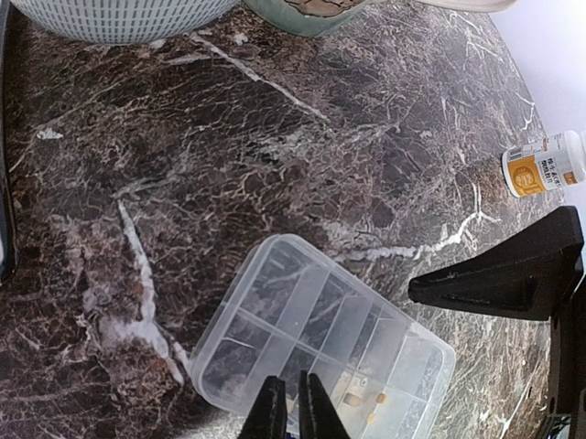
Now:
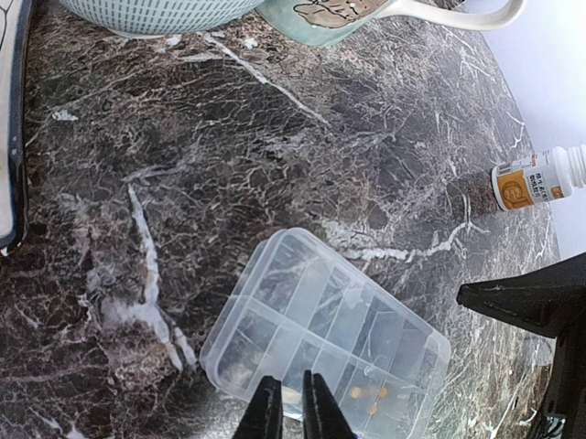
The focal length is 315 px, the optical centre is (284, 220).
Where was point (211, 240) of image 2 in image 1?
[206, 251]
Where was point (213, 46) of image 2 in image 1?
[201, 45]
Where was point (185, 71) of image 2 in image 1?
[171, 75]
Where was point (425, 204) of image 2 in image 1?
[433, 196]
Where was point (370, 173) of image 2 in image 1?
[373, 168]
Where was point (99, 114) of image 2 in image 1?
[84, 129]
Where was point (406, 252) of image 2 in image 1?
[413, 249]
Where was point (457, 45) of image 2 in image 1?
[462, 25]
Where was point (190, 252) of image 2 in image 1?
[186, 266]
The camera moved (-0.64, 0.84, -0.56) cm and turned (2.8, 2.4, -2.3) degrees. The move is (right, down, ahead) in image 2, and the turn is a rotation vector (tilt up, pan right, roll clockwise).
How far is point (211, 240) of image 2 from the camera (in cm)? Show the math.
Same point in image 1: (206, 251)
Lens distortion: small
With the camera's turn undone = (206, 251) rotated by (-2.8, -2.4, 2.3) degrees = (190, 264)
Disparity in y = 264 − 240 = 24 px
Pixels from centre = 264 − 220 = 44 px
Depth = (focal length × move down − pixels from centre × move ahead) / disparity = (315 × 0.84 − 44 × (-0.56)) / 24 = (264.6 − (-24.64)) / 24 = 289.24 / 24 = 12.1 cm
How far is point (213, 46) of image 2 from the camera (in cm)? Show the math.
Same point in image 1: (201, 45)
Lens distortion: too large to triangulate
Depth by eye ≈ 13.6 cm
